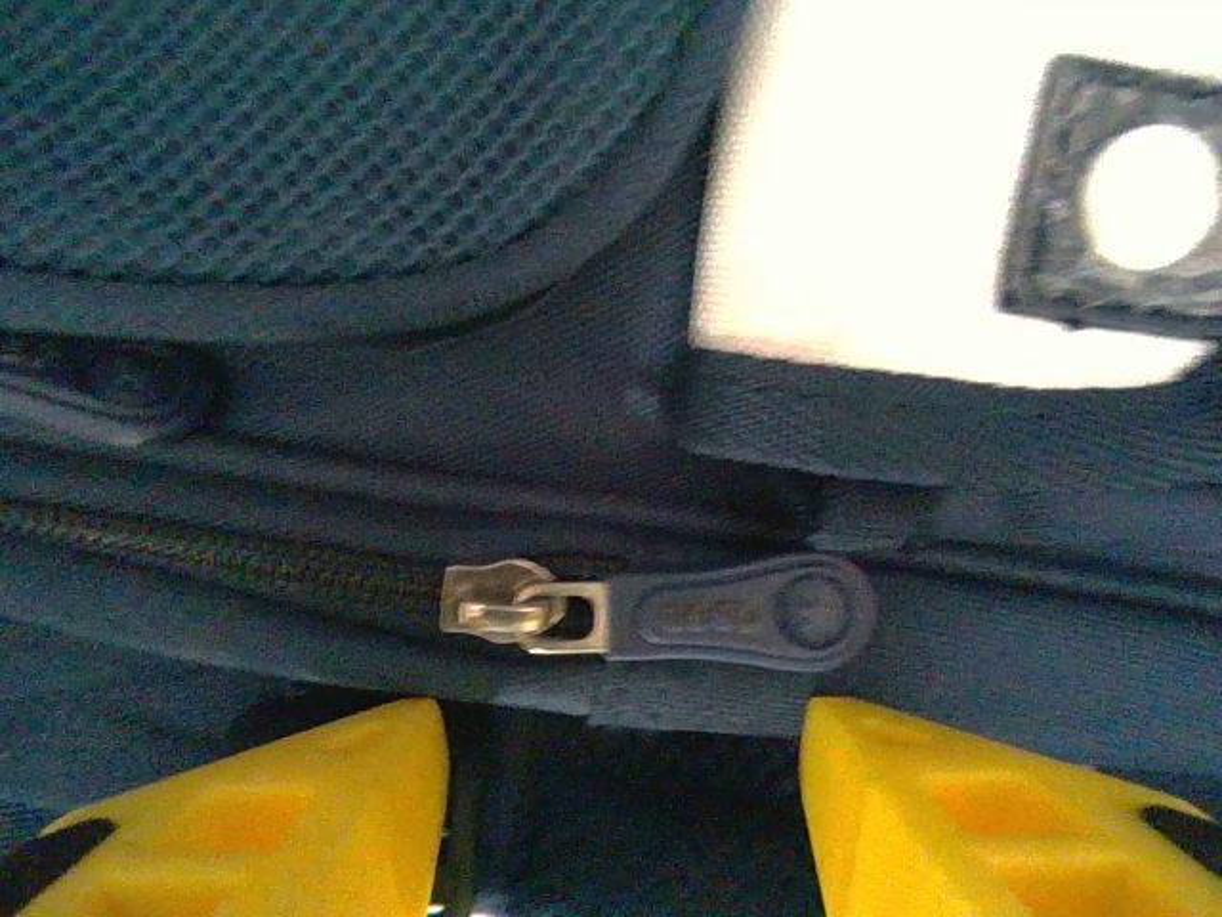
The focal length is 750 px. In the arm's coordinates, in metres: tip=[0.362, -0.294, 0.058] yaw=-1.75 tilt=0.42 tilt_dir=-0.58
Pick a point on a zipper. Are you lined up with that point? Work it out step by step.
Zipper: at (795, 612)
Where the gripper would land: (623, 734)
Error right in the image ≈ 0.017 m
Error up in the image ≈ 0.017 m
Image right, in the arm's axes = (cos(yaw), sin(yaw)) = (cos(-1.75), sin(-1.75)) = (-0.178, -0.984)
Image up, in the arm's axes = (-sin(yaw), cos(yaw)) = (0.984, -0.178)
Move = error right × image right + error up × image up = 0.017 × (-0.178, -0.984) + 0.017 × (0.984, -0.178) = (0.014, -0.020) m
Goal = tip + move = (0.362, -0.294) + (0.014, -0.020) = (0.376, -0.314) m
Length of the move = √(0.014² + (-0.020)²) = 0.024 m
Lined up (within 0.02 m)? 0.024 ≥ 0.02, so no
